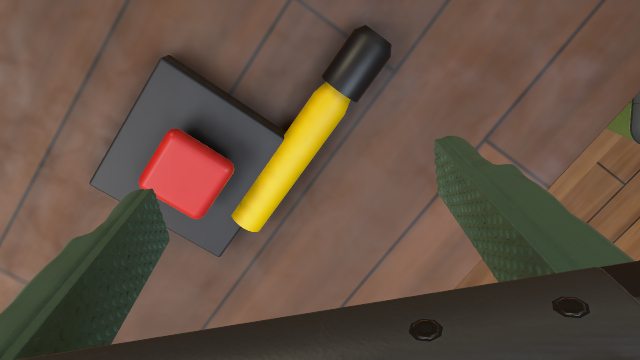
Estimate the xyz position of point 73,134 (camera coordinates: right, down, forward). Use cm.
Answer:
(-16.5, -3.0, 31.0)

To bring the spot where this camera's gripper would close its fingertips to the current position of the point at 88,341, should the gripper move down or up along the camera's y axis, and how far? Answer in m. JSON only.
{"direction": "down", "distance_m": 0.038}

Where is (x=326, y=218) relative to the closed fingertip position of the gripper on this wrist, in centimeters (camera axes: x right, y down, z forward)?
(1.4, 2.4, 15.4)

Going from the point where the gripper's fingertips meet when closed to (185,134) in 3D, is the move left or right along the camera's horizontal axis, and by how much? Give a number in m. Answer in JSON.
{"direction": "left", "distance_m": 0.071}

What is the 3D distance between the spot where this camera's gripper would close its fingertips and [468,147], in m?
0.067

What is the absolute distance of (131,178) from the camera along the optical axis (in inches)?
11.97

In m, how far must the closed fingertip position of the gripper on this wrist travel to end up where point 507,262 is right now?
0.090

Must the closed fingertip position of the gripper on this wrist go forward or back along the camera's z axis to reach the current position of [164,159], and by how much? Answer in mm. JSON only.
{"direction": "forward", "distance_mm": 91}

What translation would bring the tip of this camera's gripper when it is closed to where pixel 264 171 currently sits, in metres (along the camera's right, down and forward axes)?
(-0.027, -0.010, 0.118)

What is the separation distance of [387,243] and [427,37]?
0.490 feet

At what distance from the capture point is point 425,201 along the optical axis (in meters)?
0.337

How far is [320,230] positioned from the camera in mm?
342

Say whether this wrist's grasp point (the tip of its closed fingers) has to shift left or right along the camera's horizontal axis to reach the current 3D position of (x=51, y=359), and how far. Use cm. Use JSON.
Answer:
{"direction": "left", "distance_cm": 3.5}

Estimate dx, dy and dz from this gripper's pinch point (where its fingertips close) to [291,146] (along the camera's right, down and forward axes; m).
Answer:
(-0.009, -0.026, 0.108)

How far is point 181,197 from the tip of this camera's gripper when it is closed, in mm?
127

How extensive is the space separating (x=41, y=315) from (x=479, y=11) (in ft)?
0.921

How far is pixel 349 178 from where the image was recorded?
0.328 metres

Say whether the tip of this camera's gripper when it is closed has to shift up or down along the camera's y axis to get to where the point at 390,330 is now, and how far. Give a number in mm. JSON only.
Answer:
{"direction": "down", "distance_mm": 18}

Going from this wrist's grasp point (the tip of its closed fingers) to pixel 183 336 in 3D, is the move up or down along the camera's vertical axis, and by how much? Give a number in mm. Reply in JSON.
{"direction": "down", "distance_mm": 21}
